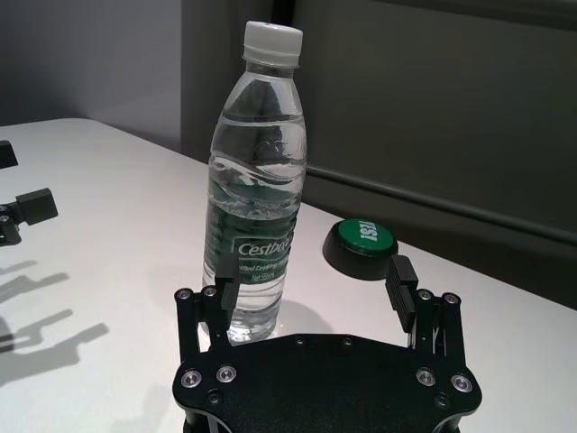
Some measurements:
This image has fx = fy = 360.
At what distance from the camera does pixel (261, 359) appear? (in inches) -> 4.2 inches
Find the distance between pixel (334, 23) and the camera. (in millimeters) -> 791 millimeters
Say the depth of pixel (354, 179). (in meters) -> 0.756 meters
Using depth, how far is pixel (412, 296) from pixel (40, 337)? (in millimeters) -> 266 millimeters
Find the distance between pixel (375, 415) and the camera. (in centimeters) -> 9.3 centimeters
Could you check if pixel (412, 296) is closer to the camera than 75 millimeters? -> nope
